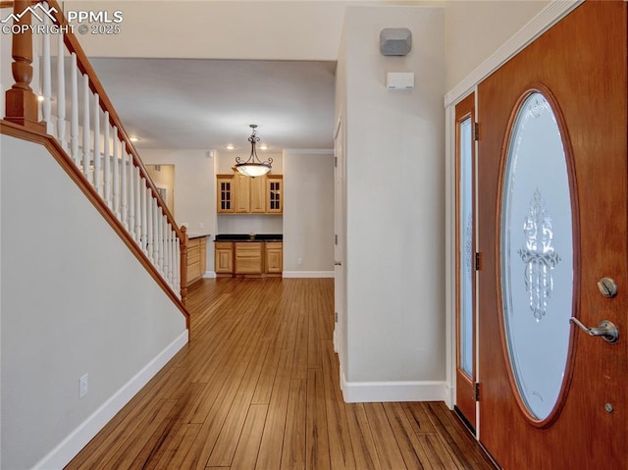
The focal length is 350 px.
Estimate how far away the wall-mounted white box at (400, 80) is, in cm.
231.8
